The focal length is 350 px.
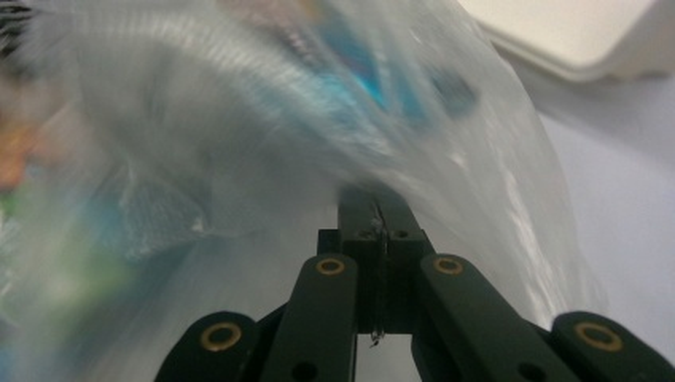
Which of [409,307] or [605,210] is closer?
[409,307]

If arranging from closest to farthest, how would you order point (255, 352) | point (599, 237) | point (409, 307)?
1. point (255, 352)
2. point (409, 307)
3. point (599, 237)

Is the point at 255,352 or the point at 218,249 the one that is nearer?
the point at 255,352

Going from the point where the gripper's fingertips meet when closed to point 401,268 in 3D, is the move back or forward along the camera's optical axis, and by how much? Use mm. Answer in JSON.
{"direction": "back", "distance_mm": 34}

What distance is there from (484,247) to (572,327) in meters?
0.09

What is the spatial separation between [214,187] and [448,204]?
0.11m

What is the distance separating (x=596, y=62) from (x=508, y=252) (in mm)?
90

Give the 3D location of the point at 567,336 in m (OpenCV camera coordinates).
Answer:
(0.037, 0.024, 0.056)

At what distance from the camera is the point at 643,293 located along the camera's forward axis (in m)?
0.14

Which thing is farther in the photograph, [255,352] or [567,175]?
[567,175]

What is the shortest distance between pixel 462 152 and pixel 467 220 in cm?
3.4

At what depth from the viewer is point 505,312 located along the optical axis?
58 mm

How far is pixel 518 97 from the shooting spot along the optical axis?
176 millimetres

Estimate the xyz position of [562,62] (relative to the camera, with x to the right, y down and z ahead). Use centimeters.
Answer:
(10.5, -6.0, 16.0)

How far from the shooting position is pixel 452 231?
0.495ft

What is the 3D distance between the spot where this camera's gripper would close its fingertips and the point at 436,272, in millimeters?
47

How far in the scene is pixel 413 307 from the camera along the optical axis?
0.07 meters

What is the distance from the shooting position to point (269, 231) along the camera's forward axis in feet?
0.54

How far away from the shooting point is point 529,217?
5.86 inches

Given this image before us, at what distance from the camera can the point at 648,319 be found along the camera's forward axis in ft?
0.44

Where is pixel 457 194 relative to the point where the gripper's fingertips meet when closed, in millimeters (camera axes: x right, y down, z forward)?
(45, -5, 42)

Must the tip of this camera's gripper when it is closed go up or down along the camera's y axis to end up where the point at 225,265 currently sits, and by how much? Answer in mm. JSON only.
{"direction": "down", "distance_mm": 28}

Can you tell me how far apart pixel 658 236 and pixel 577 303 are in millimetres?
51

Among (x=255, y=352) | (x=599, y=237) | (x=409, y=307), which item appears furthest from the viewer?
(x=599, y=237)

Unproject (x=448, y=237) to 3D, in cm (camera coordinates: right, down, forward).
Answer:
(4.8, 2.1, 15.1)

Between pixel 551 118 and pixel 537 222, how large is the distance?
57 mm

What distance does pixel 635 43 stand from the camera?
137mm
